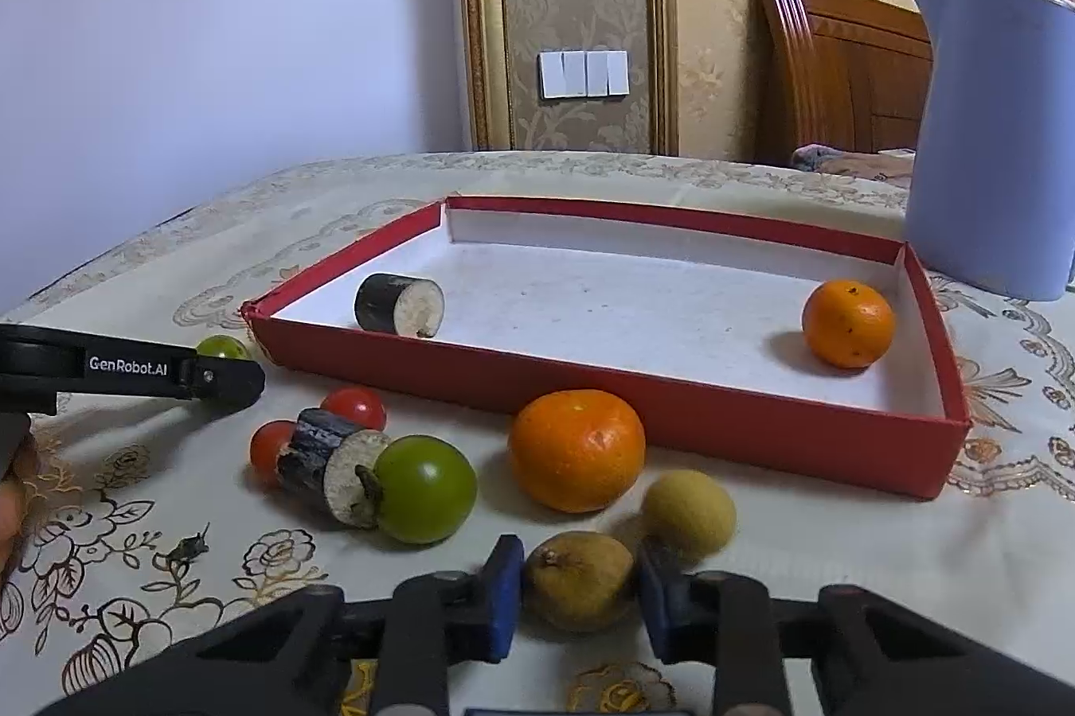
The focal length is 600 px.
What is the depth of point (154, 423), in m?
0.244
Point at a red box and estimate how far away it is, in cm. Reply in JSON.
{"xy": [756, 427], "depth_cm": 19.5}
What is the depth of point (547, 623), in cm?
14.3
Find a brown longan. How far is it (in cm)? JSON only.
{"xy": [581, 582], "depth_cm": 13.2}
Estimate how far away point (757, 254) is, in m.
0.348
